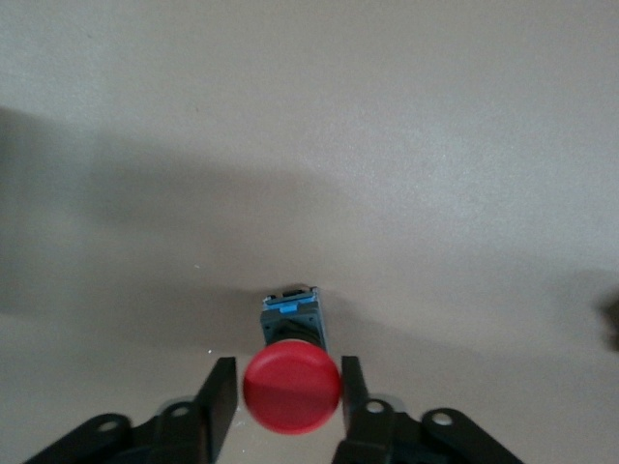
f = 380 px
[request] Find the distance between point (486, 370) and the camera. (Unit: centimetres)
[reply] Roughly 22.5 cm.
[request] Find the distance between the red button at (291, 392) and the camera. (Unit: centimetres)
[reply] Roughly 13.9 cm.
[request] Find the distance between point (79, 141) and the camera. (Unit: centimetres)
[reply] Roughly 19.4 cm.
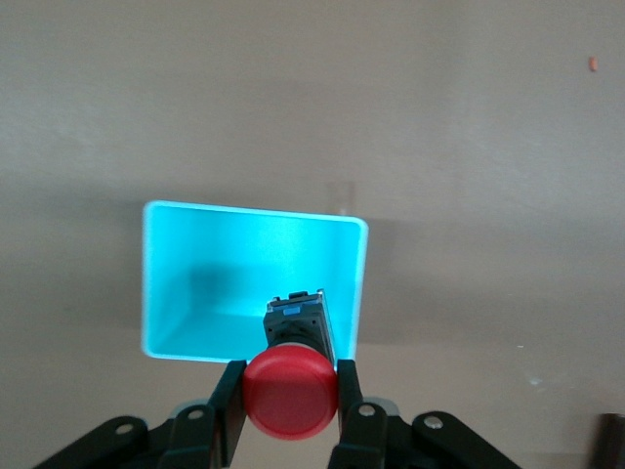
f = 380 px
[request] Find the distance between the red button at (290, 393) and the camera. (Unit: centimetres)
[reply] Roughly 13.9 cm.
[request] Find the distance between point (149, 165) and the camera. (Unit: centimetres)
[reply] Roughly 30.4 cm.
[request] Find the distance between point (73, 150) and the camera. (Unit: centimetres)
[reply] Roughly 30.0 cm.
